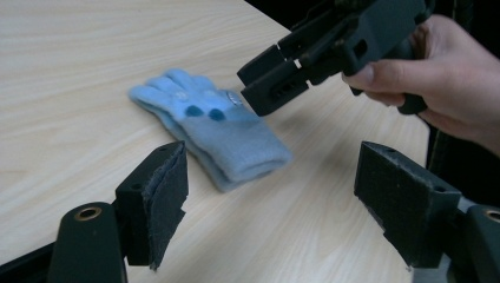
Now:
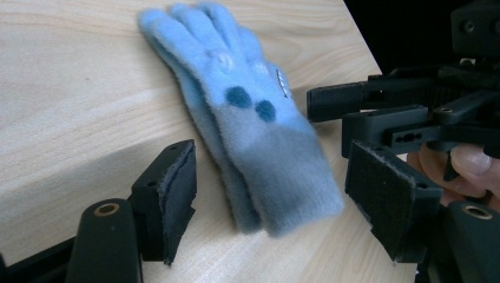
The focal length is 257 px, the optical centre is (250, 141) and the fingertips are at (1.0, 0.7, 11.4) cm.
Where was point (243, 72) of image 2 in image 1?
[196, 98]
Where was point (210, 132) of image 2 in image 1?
[183, 137]
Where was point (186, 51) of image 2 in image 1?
[157, 99]
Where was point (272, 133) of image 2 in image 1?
[225, 126]
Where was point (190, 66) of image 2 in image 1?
[160, 105]
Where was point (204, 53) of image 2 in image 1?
[168, 96]
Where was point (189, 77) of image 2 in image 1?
[162, 112]
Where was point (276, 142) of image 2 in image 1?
[227, 128]
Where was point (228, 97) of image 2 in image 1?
[186, 113]
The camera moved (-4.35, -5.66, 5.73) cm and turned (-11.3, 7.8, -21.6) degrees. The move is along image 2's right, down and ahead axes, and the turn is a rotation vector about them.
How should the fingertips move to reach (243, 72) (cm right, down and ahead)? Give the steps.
Same point in image 1: (196, 98)
Lens distortion: small
Without the rotation = (196, 98) rotated by (11.3, -7.8, 21.6) degrees = (186, 16)
Parallax in x = 186 - 243 = -57 px
Pixels from centre = 186 - 250 = -64 px
Depth = (focal length · move right - pixels from centre · move ahead) / parallax = (257 · (-4.35) - (-64) · 5.73) / (-57) = (-1117.95 - (-366.72)) / (-57) = -751.23 / (-57) = 13.2 cm
Right of the camera = (x - centre x) · depth / focal length = (243 - 250) · 13.2 / 257 = -0.4 cm
Down from the camera = (y - centre y) · depth / focal length = (72 - 141) · 13.2 / 257 = -3.5 cm
Offset = (right, down, depth) - fingertips = (-0.4, -3.5, 13.2) - (1.0, 0.7, 11.4) = (-1.4, -4.2, 1.8) cm
If I closed now, would that point be between the fingertips? no
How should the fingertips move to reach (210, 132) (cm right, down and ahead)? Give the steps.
Same point in image 1: (183, 137)
Lens distortion: small
Without the rotation = (183, 137) rotated by (11.3, -7.8, 21.6) degrees = (159, 52)
Parallax in y = 52 - 132 = -80 px
Pixels from centre = 52 - 141 = -89 px
Depth = (focal length · move down - pixels from centre · move ahead) / parallax = (257 · (-5.66) - (-89) · 5.73) / (-80) = (-1454.62 - (-509.97)) / (-80) = -944.65 / (-80) = 11.8 cm
Right of the camera = (x - centre x) · depth / focal length = (210 - 250) · 11.8 / 257 = -1.8 cm
Down from the camera = (y - centre y) · depth / focal length = (132 - 141) · 11.8 / 257 = -0.4 cm
Offset = (right, down, depth) - fingertips = (-1.8, -0.4, 11.8) - (1.0, 0.7, 11.4) = (-2.8, -1.1, 0.4) cm
If I closed now, would that point be between the fingertips? maybe
